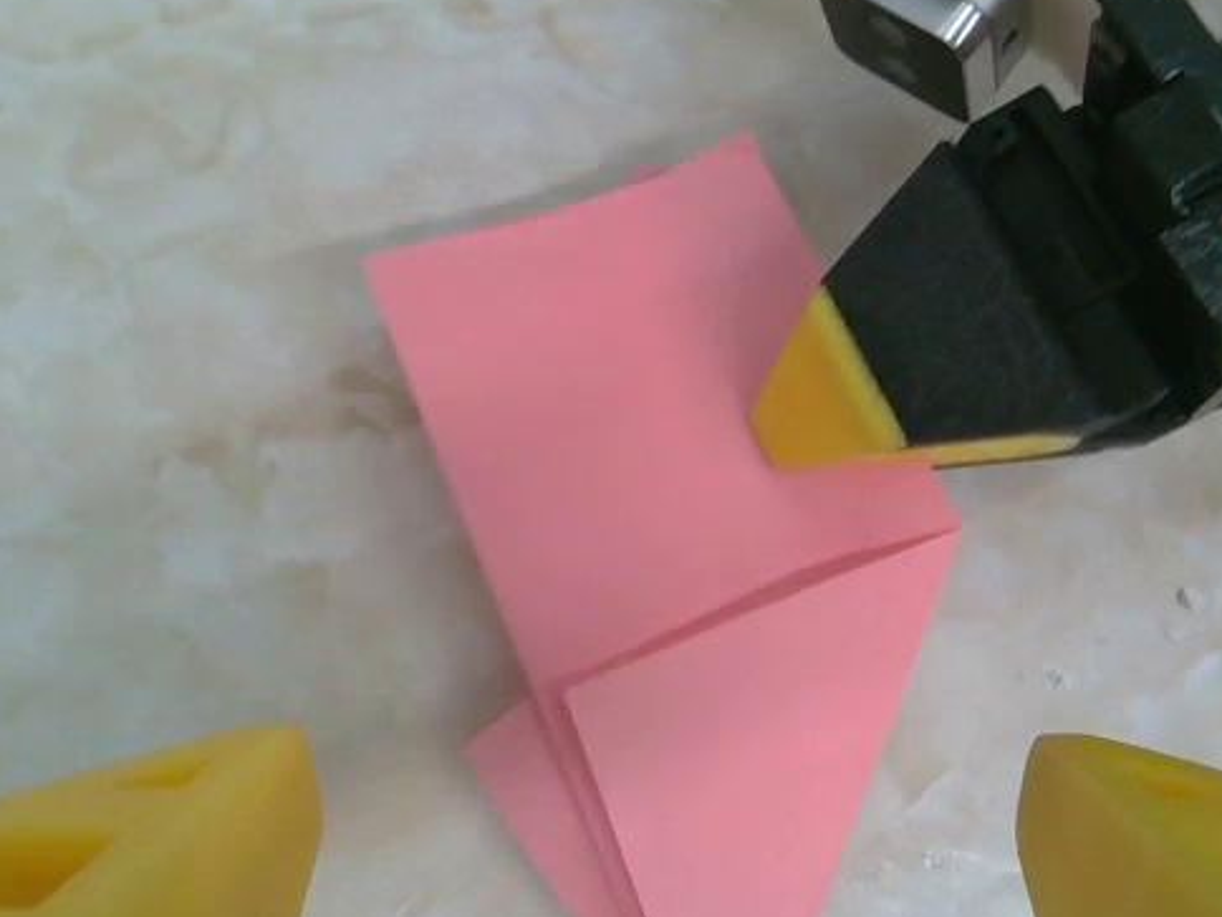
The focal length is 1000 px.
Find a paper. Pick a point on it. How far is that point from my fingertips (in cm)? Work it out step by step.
Where the fingertips would meet: at (671, 778), depth ≈ 9.4 cm
Paper: at (587, 344), depth ≈ 23.3 cm
Ahead = object depth - fingertip depth = 23.3 - 9.4 = 13.9 cm
Right of the fingertips ≈ -1.9 cm
Down from the fingertips ≈ -5.1 cm
Straight-line distance = √(ahead² + right² + down²) = √(13.9² + (-1.9)² + (-5.1)²) = 14.9 cm
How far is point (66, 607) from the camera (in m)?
0.21
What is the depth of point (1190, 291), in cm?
15.6
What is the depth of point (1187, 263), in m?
0.15
